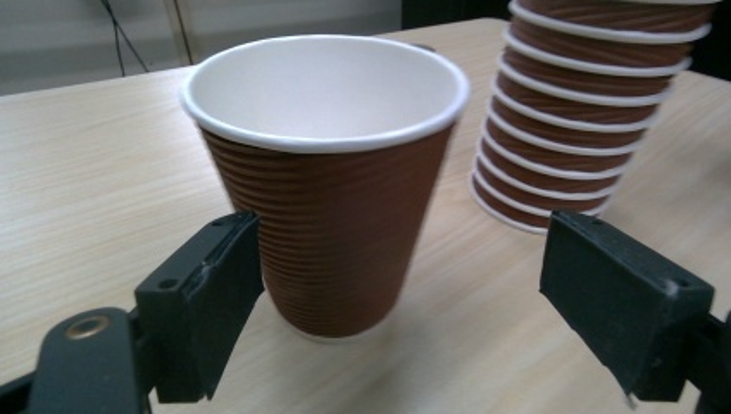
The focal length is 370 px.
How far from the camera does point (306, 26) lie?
1.418 metres

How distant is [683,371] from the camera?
0.214 feet

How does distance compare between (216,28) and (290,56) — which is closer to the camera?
(290,56)

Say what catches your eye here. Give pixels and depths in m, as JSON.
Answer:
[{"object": "cup", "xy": [326, 181], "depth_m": 0.102}]

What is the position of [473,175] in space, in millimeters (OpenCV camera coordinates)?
(74, -21, 254)

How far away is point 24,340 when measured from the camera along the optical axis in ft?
0.533

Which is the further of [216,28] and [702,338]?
[216,28]

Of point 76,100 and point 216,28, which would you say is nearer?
point 76,100

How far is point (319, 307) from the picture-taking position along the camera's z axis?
5.78 inches

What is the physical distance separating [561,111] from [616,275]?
0.136 meters

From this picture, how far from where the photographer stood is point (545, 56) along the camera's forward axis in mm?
175

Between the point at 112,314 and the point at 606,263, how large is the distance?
0.303 ft

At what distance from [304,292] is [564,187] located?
154mm

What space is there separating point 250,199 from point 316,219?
0.78 inches

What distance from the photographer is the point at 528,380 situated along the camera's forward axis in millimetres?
156

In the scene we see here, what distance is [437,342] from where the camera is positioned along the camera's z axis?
0.553 feet

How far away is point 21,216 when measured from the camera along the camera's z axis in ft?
0.738

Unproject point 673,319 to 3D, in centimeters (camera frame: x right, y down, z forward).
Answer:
(5.2, 1.9, 6.2)
